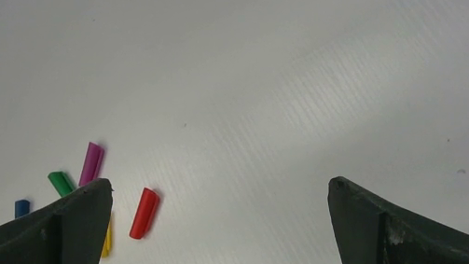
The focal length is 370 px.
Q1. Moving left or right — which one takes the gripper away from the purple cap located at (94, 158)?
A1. right

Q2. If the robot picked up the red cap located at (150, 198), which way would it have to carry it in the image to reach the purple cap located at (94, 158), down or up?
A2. up

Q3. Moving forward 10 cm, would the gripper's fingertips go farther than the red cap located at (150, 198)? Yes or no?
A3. yes

